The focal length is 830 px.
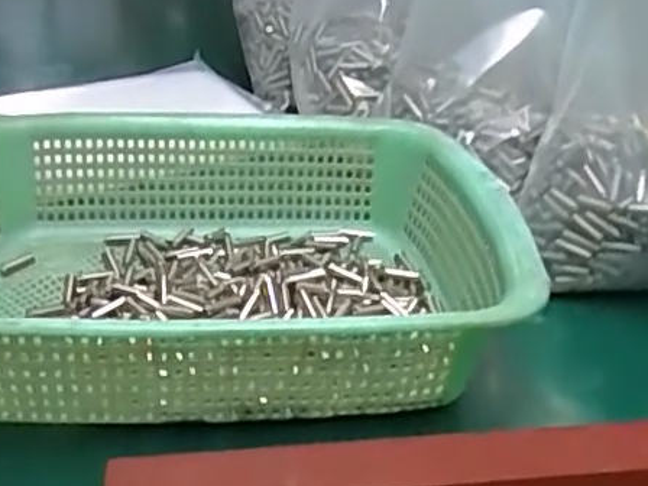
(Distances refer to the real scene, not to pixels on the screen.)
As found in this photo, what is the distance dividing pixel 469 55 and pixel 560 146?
88mm

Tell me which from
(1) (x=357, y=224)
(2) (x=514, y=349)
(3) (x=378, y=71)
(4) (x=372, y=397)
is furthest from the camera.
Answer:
(3) (x=378, y=71)

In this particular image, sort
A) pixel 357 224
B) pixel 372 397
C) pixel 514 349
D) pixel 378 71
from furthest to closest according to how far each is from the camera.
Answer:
pixel 378 71 > pixel 357 224 > pixel 514 349 > pixel 372 397

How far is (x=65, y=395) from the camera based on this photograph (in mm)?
345

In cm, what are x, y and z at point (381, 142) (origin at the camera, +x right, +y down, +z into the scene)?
(3.5, -6.2, 51.6)

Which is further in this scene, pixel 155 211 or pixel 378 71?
pixel 378 71

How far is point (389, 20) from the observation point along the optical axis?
64.1cm

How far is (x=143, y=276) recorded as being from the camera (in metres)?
0.470

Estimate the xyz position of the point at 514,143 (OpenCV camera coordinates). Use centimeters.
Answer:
(12.0, -6.3, 53.3)

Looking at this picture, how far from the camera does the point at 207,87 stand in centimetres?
70.5

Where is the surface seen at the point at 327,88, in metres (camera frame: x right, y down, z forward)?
(0.002, -0.121, 0.653)

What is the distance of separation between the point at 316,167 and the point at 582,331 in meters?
0.186

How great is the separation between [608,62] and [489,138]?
83 mm

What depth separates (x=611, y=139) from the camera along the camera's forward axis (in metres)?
0.482

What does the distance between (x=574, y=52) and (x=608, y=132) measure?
0.206 ft

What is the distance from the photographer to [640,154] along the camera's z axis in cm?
46.8

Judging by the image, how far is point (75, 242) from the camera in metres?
0.501

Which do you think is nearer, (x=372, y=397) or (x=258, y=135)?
(x=372, y=397)

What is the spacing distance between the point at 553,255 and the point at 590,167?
0.181 feet

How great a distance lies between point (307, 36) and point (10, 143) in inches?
10.33

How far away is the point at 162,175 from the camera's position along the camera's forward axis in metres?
0.512

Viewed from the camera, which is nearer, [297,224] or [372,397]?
[372,397]

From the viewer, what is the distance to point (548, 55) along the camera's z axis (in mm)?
540
